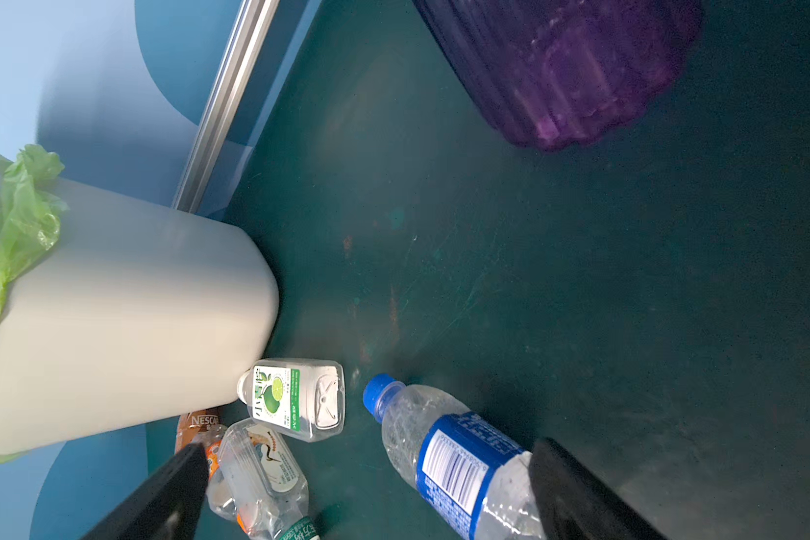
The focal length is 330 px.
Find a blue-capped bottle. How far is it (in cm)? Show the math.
Pixel: (453, 456)
Edges: (435, 508), (510, 439)
Span in the image = √((510 − 435)² + (508 − 439)²) = 102 px
True span ≈ 5.5 cm
Depth = focal length × true span / span in the image = 330 × 5.5 / 102 = 17.8 cm
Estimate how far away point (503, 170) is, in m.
0.229
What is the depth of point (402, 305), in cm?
28.2
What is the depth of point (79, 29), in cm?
37.0
